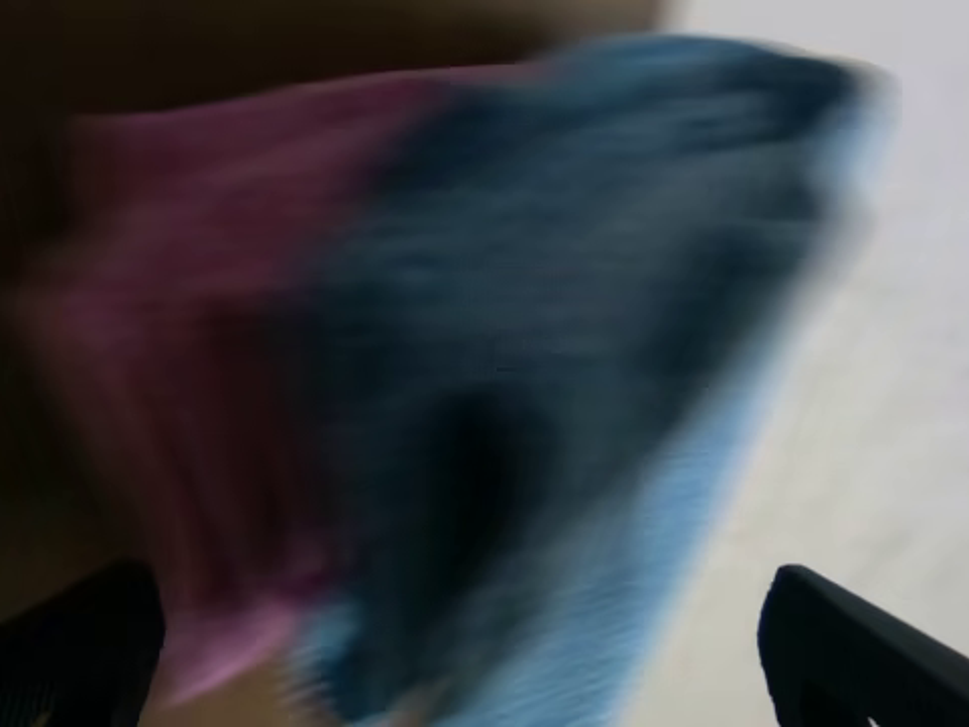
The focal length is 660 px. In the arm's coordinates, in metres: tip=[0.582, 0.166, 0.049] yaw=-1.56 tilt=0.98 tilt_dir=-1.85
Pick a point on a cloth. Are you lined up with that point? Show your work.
Cloth: at (219, 184)
Where the gripper would land if lowered straight down: (311, 506)
Gap right in the picture ≈ 0.011 m, ignoring height (the point only appears left of the landing spot because of the viewpoint)
Gap up in the picture ≈ 0.046 m
Picture right, in the arm's axes = (cos(yaw), sin(yaw)) = (cos(-1.56), sin(-1.56)) = (0.011, -1.000)
Picture up, in the arm's axes = (-sin(yaw), cos(yaw)) = (1.000, 0.011)
Move = gap right × picture right + gap up × picture up = 0.011 × (0.011, -1.000) + 0.046 × (1.000, 0.011) = (0.046, -0.010) m
Target = tip + move = (0.582, 0.166) + (0.046, -0.010) = (0.628, 0.156) m
Distance to move = √(0.046² + (-0.010)²) = 0.047 m
Lined up (within 0.02 m)? 0.047 ≥ 0.02, so no
